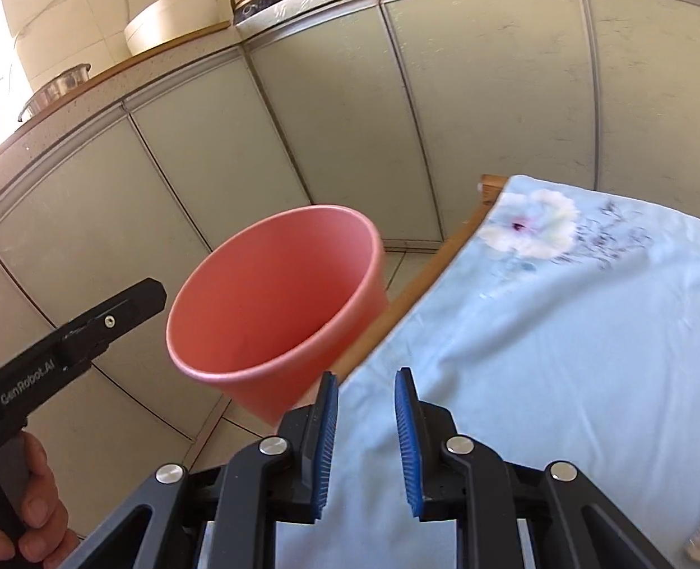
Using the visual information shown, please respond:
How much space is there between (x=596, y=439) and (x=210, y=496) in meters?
0.175

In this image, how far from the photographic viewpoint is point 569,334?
0.587ft

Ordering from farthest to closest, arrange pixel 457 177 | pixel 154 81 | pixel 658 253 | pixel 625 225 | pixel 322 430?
pixel 457 177 → pixel 154 81 → pixel 625 225 → pixel 658 253 → pixel 322 430

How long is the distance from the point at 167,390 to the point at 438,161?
31.14 inches

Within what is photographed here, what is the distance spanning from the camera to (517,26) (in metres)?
0.443

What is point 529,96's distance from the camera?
1.755ft

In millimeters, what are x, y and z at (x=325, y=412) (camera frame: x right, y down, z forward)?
(-7, 38, 97)

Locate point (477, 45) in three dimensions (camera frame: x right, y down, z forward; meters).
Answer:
(0.237, -0.458, 0.509)

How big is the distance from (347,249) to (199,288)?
0.559 feet

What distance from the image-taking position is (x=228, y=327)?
1.249 feet

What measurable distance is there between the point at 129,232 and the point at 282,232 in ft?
1.232

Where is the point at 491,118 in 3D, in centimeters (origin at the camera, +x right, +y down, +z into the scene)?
(28.7, -34.3, 61.0)

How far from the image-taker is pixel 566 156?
0.582 metres

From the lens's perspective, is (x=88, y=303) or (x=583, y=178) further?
(x=583, y=178)

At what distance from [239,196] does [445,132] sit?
49.9 cm

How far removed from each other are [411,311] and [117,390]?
0.610 m

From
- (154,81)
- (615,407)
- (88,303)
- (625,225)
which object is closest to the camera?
(615,407)

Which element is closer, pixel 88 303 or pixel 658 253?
pixel 658 253

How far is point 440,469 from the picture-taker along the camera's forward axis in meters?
0.068

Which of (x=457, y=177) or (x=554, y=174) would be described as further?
(x=457, y=177)

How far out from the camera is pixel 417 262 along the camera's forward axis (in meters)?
0.982

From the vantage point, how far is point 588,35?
38.0 cm

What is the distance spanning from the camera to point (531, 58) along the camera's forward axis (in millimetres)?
476
